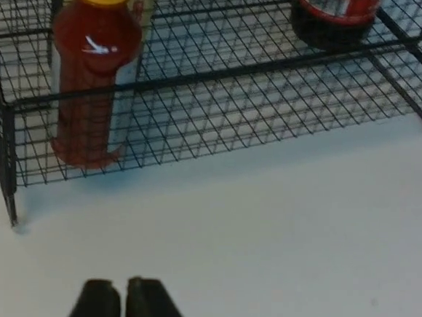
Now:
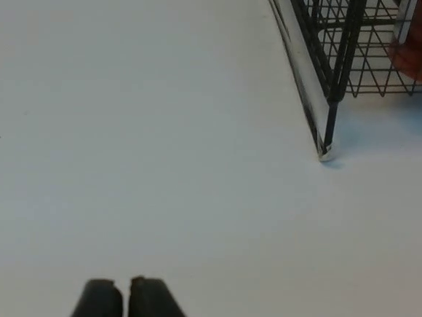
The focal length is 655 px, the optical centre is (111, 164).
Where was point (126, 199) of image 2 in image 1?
out of view
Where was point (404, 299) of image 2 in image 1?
out of view
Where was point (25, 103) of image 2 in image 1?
out of view
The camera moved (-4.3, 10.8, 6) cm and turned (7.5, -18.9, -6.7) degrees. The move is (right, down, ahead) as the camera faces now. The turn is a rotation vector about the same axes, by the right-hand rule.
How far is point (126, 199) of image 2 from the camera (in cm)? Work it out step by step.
Same point in image 1: out of view, so can't triangulate
Estimated depth: about 34.5 cm
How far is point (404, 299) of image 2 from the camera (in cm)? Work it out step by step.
Same point in image 1: out of view, so can't triangulate
Estimated depth: about 29.3 cm
